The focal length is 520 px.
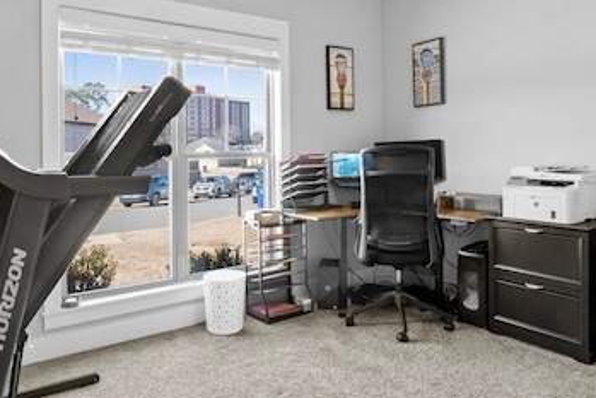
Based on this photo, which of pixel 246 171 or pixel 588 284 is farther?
pixel 246 171

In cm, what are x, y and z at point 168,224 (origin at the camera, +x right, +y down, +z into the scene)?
(-93, 17, 368)

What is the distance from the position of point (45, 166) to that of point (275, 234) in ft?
5.52

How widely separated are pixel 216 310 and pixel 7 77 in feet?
6.20

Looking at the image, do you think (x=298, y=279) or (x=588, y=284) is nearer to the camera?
(x=588, y=284)

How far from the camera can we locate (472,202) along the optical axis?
13.2 ft

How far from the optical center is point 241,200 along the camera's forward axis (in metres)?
4.08

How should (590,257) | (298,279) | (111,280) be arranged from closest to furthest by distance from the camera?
(590,257) < (111,280) < (298,279)

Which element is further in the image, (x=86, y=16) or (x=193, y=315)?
(x=193, y=315)

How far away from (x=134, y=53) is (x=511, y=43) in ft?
8.66

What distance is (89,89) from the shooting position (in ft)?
10.7

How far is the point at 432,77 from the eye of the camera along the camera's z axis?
420 centimetres

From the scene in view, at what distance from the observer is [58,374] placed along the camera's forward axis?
2.85 m

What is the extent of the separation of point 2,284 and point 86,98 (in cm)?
204

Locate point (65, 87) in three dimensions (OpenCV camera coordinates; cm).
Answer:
(-146, -70, 316)

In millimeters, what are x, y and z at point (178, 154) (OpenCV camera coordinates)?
(-852, -323, 3630)

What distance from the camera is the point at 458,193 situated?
397 cm

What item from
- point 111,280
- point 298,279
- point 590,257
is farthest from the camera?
point 298,279

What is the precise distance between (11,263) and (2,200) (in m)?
0.46

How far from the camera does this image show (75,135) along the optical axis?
324cm

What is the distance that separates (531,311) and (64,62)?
3.27m

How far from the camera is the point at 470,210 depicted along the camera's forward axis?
3.91 metres

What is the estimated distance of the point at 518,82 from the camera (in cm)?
367
